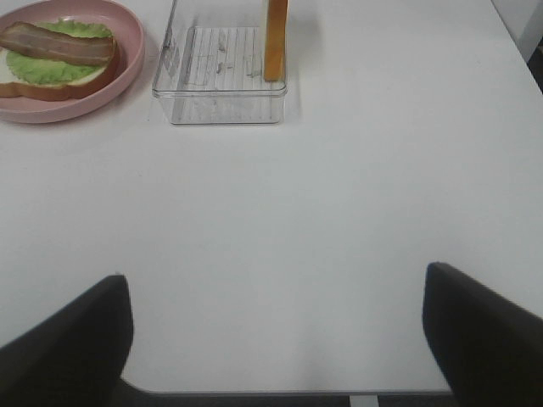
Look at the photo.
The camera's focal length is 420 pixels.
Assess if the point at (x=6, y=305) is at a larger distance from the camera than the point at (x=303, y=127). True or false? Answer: false
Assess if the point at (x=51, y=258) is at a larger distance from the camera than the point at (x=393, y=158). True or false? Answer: false
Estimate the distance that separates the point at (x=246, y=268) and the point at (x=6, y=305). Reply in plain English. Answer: The distance separating the point at (x=246, y=268) and the point at (x=6, y=305) is roughly 0.192 metres.
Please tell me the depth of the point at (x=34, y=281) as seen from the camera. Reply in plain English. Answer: The point at (x=34, y=281) has a depth from the camera of 0.352 metres.
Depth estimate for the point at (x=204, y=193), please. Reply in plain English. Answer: The camera is separated from the point at (x=204, y=193) by 0.400 metres.
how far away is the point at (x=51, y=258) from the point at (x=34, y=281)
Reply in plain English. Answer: The real-world distance between the point at (x=34, y=281) and the point at (x=51, y=258) is approximately 0.022 metres.
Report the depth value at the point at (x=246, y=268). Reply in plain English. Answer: The picture puts the point at (x=246, y=268) at a depth of 0.355 metres.
